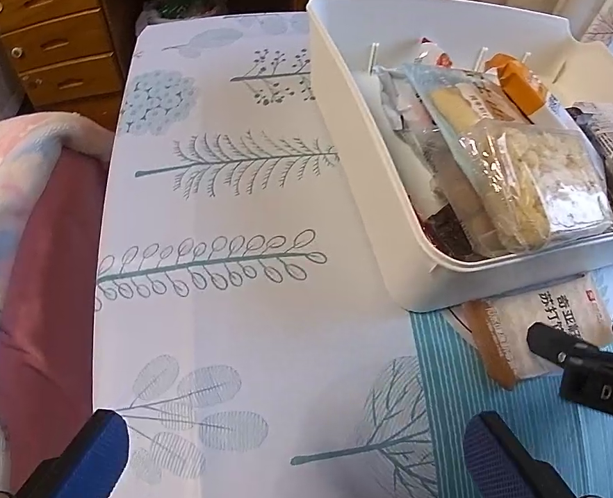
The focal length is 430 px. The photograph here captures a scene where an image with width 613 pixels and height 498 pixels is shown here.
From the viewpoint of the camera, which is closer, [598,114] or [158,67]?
[598,114]

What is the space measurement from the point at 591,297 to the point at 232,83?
347 mm

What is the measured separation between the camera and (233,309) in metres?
0.264

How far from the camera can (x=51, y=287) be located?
43.4cm

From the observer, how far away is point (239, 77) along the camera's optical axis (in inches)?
14.45

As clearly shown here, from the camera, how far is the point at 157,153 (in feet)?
1.050

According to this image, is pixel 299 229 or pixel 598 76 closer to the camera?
pixel 299 229

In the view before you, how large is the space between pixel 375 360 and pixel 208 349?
103 millimetres

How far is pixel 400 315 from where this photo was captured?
27.0 centimetres

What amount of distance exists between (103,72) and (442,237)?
1170 mm

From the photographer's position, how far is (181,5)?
1.152 metres

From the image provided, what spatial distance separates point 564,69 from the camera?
0.396 meters

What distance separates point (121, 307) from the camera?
259 mm

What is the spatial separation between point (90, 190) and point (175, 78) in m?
0.239

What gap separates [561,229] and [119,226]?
10.92 inches

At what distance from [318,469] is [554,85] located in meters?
0.468

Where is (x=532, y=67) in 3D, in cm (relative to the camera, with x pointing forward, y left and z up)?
(40.0, -24.9, 20.9)

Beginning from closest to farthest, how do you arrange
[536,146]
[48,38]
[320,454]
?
1. [536,146]
2. [320,454]
3. [48,38]

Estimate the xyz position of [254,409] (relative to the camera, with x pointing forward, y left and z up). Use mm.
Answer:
(235, 30, -93)

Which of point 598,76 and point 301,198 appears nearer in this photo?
point 301,198

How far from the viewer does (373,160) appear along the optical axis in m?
0.236

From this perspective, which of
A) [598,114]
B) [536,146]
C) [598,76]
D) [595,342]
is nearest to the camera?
[536,146]

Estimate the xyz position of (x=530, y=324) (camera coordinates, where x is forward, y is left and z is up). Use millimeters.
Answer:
(258, -152, -47)
